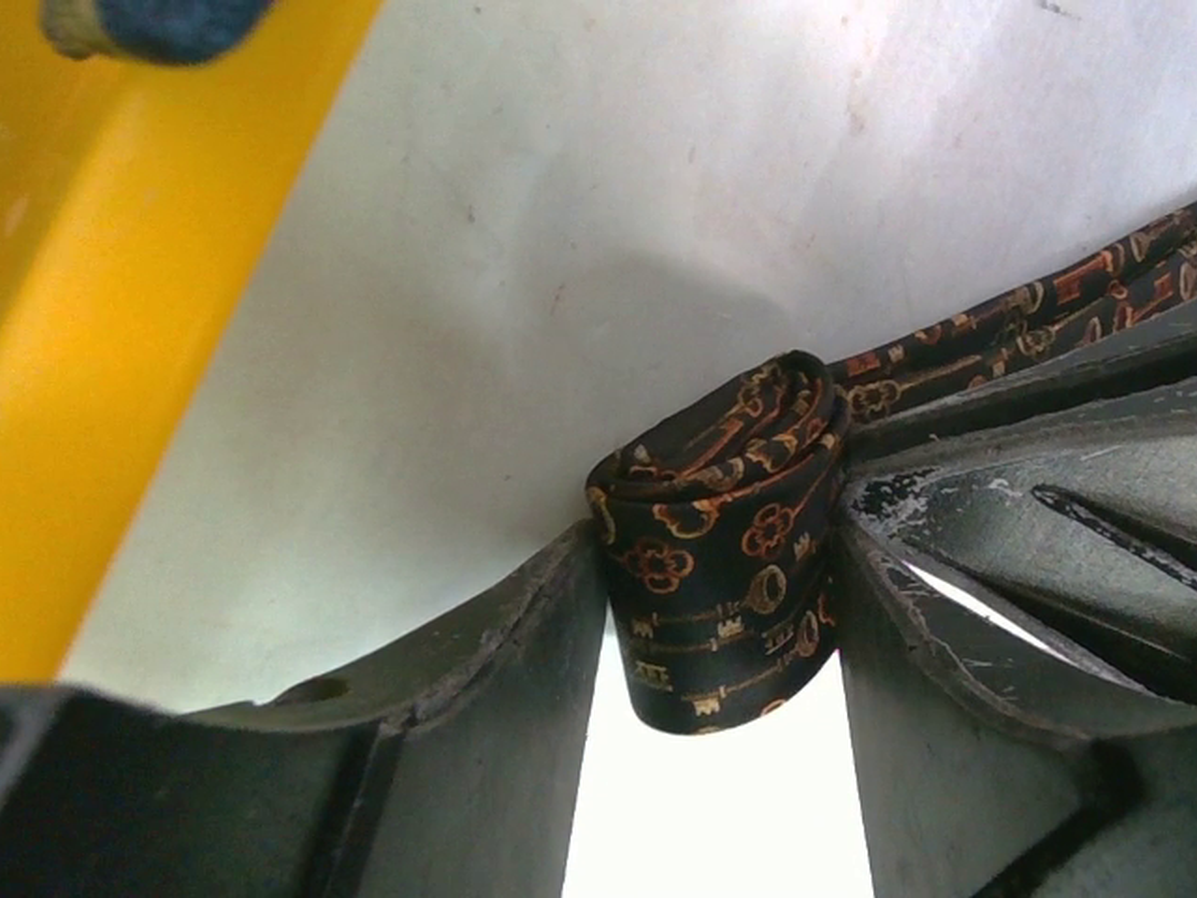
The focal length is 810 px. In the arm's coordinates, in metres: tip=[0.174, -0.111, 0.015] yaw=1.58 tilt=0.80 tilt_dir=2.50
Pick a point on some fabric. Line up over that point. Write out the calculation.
Fabric: at (709, 496)
Going straight down, the gripper lands at: (704, 545)
Offset right in the image: about -0.009 m
Offset up in the image: about 0.016 m
Image right, in the arm's axes = (cos(yaw), sin(yaw)) = (cos(1.58), sin(1.58)) = (-0.009, 1.000)
Image up, in the arm's axes = (-sin(yaw), cos(yaw)) = (-1.000, -0.009)
Move = offset right * image right + offset up * image up = -0.009 * (-0.009, 1.000) + 0.016 * (-1.000, -0.009) = (-0.016, -0.009) m
Goal = tip + move = (0.174, -0.111) + (-0.016, -0.009) = (0.158, -0.120) m
Distance to move = sqrt((-0.016)^2 + (-0.009)^2) = 0.018 m
Lined up before moving (within 0.02 m)? 0.018 < 0.02, so yes
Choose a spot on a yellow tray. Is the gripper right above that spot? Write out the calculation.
Yellow tray: at (109, 169)
Going straight down, the gripper lands at: (704, 545)
Offset right in the image: about -0.076 m
Offset up in the image: about 0.062 m
Image right, in the arm's axes = (cos(yaw), sin(yaw)) = (cos(1.58), sin(1.58)) = (-0.009, 1.000)
Image up, in the arm's axes = (-sin(yaw), cos(yaw)) = (-1.000, -0.009)
Move = offset right * image right + offset up * image up = -0.076 * (-0.009, 1.000) + 0.062 * (-1.000, -0.009) = (-0.061, -0.077) m
Goal = tip + move = (0.174, -0.111) + (-0.061, -0.077) = (0.113, -0.188) m
Distance to move = sqrt((-0.061)^2 + (-0.077)^2) = 0.098 m
Lined up (within 0.02 m)? 0.098 >= 0.02, so no
